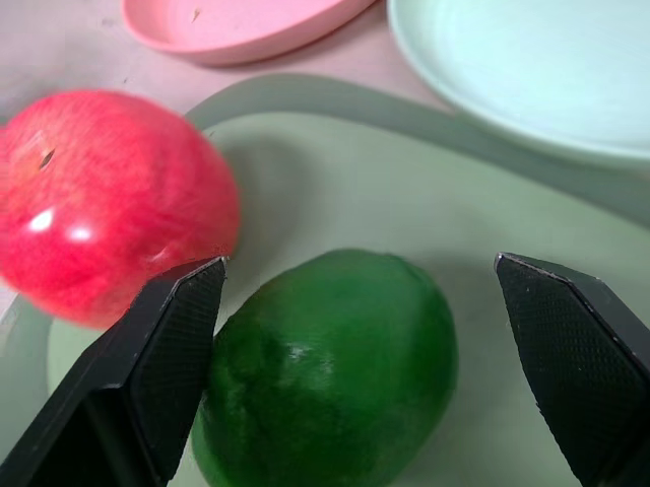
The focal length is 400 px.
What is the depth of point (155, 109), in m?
0.123
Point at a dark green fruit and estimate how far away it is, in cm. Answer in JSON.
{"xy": [325, 369], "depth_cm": 7.9}
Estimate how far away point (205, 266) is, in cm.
9.0
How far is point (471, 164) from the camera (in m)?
0.145
